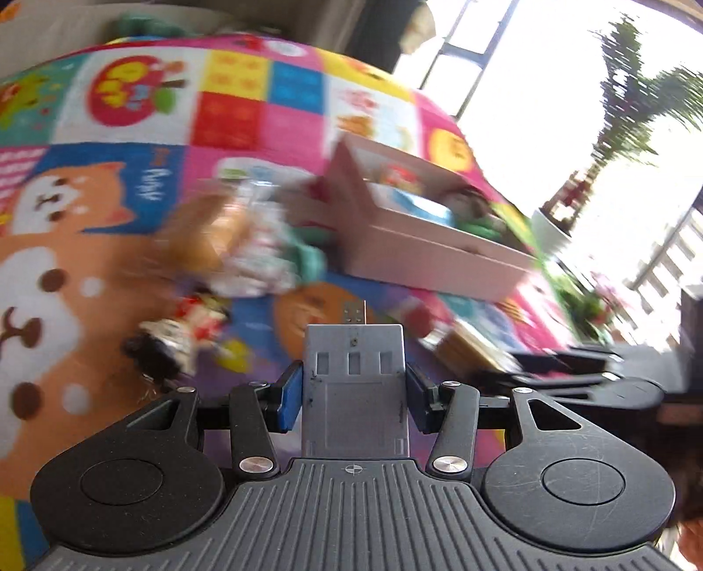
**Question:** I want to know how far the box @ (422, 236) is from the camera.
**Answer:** 26 centimetres

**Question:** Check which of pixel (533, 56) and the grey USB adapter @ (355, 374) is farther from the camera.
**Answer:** pixel (533, 56)

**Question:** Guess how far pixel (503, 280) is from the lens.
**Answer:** 32 centimetres

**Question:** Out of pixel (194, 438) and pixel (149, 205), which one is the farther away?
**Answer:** pixel (149, 205)

